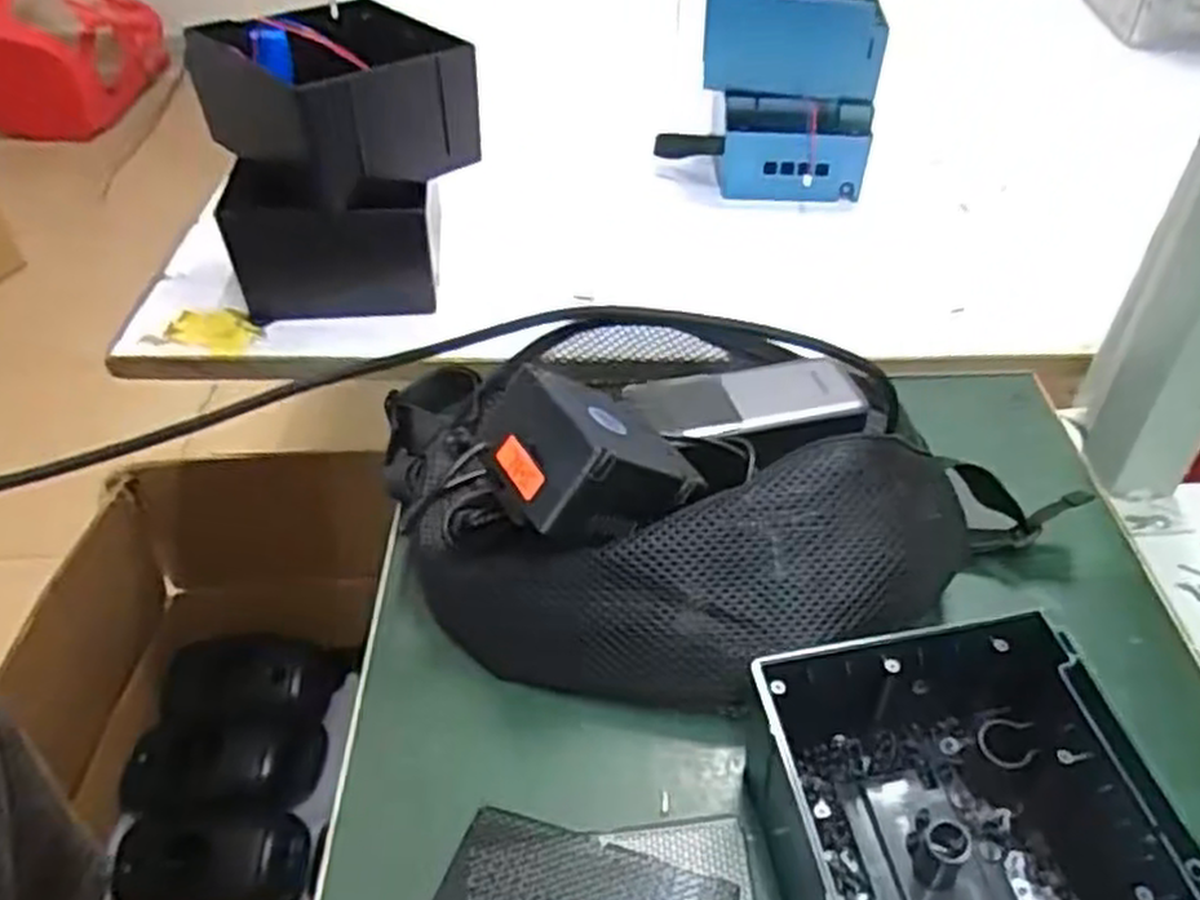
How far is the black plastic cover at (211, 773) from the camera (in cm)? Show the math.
Endpoints: (124, 772), (326, 757)
Real size ≈ 19.6 cm
Size in pixels = √((326 - 124)² + (772 - 757)²) = 203 px
Focal length ≈ 900 px
Distance = focal length × real size / size in pixels = 900 × 19.6 / 203 = 86.9 cm
